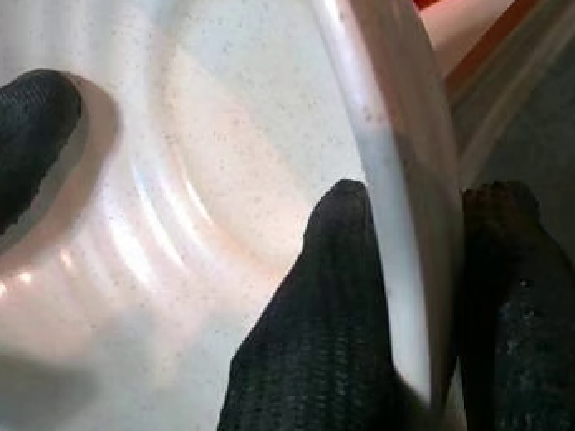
Measured point to point, the surface at (12,320) and the surface at (113,368) are 2.9 centimetres apart.
The estimated distance from the surface at (254,136) to the surface at (413,330) is 9.2 centimetres.
Between the surface at (103,256) and the surface at (537,345), the distance is 14.1 centimetres.
Checking the surface at (113,368) against the surface at (254,136), the one with less depth is the surface at (254,136).
The range from the camera to the surface at (413,330) is 6.1 centimetres.
